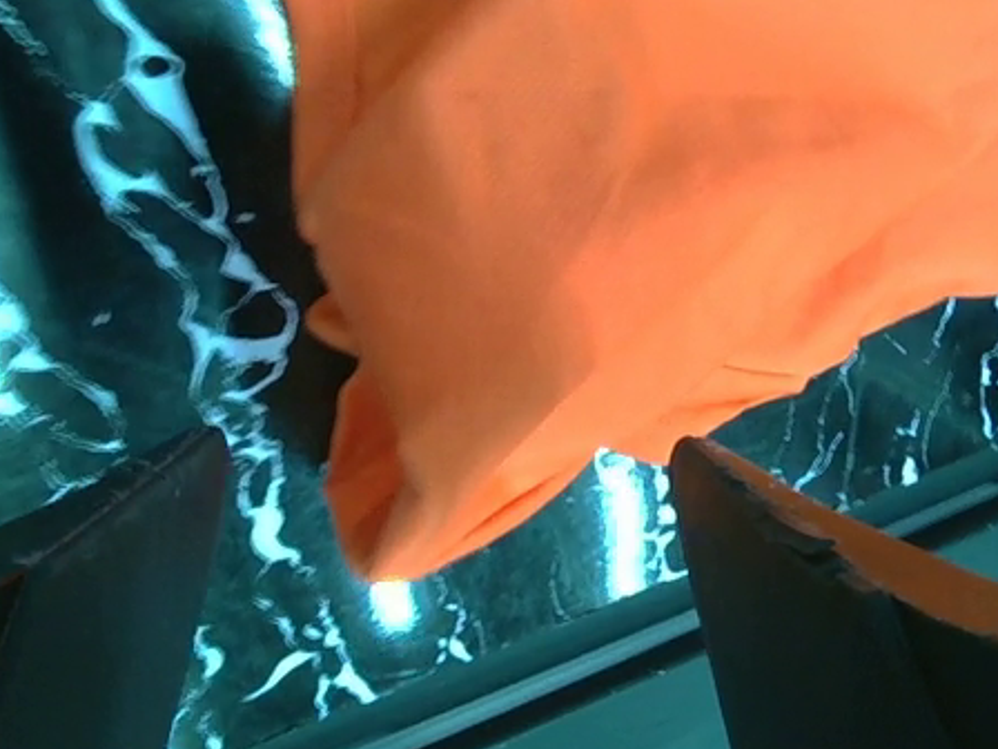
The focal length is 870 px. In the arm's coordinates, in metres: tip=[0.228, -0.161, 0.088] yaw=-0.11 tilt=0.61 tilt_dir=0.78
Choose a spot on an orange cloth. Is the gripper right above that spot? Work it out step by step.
Orange cloth: pixel (687, 88)
Spot straight below the gripper: (364, 351)
Offset right in the image ≈ 0.077 m
Offset up in the image ≈ 0.053 m
Image right, in the arm's axes = (cos(yaw), sin(yaw)) = (cos(-0.11), sin(-0.11)) = (0.994, -0.110)
Image up, in the arm's axes = (-sin(yaw), cos(yaw)) = (0.110, 0.994)
Move = offset right × image right + offset up × image up = 0.077 × (0.994, -0.110) + 0.053 × (0.110, 0.994) = (0.082, 0.044) m
Target = tip + move = (0.228, -0.161) + (0.082, 0.044) = (0.310, -0.117) m
Distance to move = √(0.082² + 0.044²) = 0.093 m
Lined up (within 0.02 m)? 0.093 ≥ 0.02, so no
